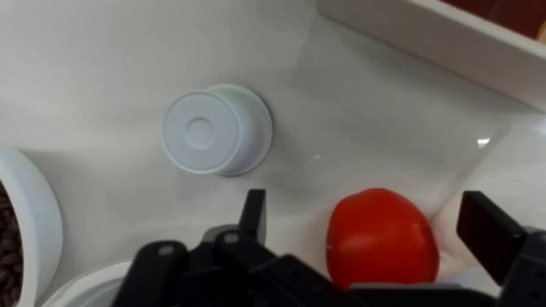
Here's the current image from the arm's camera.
1. Report the depth value at the surface at (257, 239).
A. 6.6 centimetres B. 12.6 centimetres C. 24.2 centimetres
B.
2. Which sits in front relative to the camera, the surface at (151, 294) or the surface at (76, 63)?
A. the surface at (151, 294) B. the surface at (76, 63)
A.
3. Along the viewing direction, how far away is the surface at (133, 49)?
A. 13.6 centimetres B. 21.6 centimetres
B.
